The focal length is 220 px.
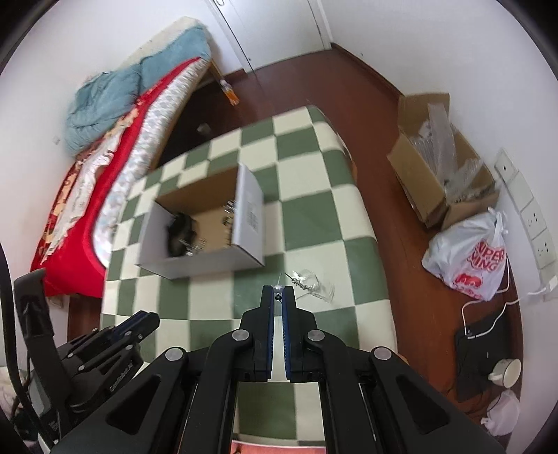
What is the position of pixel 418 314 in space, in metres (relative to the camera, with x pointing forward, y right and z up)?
(0.530, 0.438, -0.240)

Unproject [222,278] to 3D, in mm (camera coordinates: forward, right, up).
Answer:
(291, -77, -58)

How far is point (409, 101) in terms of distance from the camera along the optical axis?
0.501 m

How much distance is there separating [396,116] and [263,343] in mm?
1241

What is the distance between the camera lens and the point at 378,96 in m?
0.999

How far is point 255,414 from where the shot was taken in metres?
0.195

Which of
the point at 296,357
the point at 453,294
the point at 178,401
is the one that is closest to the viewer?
the point at 178,401

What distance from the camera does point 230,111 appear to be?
4.661 feet

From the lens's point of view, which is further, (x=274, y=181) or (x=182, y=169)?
(x=182, y=169)

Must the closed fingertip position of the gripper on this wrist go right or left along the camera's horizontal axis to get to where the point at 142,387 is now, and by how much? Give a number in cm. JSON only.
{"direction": "left", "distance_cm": 4.3}

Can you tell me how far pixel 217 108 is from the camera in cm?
153.4

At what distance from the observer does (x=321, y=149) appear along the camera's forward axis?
33.1 cm

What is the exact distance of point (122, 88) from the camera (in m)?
1.166

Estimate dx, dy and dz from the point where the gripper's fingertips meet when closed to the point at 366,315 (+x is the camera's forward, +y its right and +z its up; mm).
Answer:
(81, 97, -49)

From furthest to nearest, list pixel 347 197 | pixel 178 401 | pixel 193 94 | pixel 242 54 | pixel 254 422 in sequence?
pixel 193 94 → pixel 242 54 → pixel 347 197 → pixel 254 422 → pixel 178 401

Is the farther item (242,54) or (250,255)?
(242,54)

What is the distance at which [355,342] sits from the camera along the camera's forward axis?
20.2 cm

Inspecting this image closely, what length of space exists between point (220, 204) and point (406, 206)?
0.675 m

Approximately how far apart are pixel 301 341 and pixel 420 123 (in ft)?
2.780

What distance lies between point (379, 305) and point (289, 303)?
15.8 centimetres

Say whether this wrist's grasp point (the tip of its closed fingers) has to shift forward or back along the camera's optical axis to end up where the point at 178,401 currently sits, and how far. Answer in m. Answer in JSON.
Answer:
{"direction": "back", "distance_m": 0.083}

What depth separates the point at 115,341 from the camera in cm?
14.7

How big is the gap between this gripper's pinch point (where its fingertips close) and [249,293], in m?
0.148

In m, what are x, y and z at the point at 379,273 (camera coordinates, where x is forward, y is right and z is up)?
(0.227, 0.118, -0.042)

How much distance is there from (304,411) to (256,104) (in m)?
1.636

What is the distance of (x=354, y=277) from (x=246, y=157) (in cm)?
28.8

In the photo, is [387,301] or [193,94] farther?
[193,94]
